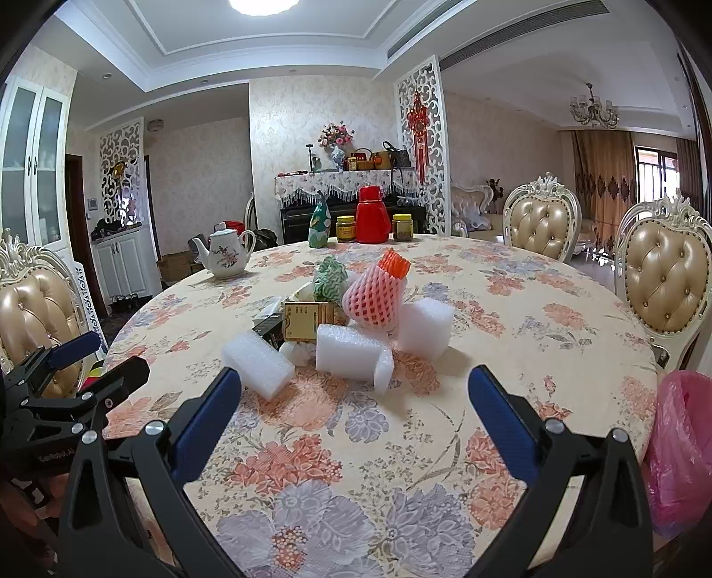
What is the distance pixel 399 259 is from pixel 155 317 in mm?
583

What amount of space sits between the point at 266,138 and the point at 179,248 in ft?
7.437

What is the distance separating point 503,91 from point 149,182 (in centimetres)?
552.3

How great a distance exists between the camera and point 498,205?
358.5 centimetres

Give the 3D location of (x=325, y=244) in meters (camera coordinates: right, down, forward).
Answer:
(-0.127, -0.203, 1.153)

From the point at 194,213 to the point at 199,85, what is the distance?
77.92 inches

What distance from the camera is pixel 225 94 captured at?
242.9 cm

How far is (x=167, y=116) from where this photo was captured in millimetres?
2491

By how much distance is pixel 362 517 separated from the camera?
15.6 cm

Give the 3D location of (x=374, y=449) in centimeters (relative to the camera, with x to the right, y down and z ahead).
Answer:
(1.7, 14.5, 22.3)

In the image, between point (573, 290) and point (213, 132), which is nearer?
point (573, 290)

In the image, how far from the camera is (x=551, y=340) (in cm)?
35.4

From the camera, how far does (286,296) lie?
2.020ft

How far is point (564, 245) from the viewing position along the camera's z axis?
1078mm

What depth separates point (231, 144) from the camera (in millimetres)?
3358

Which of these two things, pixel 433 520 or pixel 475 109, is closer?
pixel 433 520

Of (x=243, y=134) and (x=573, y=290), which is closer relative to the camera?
(x=573, y=290)

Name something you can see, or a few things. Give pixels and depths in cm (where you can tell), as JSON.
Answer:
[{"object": "flowery cloth", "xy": [512, 311], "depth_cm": 46.7}, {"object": "small yellow cardboard box", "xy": [305, 322], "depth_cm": 34.9}, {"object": "white flowered teapot", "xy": [227, 258], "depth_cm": 75.5}, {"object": "pink net fruit sleeve", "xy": [374, 298]}, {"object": "soft pink plastic bag", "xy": [681, 448]}]
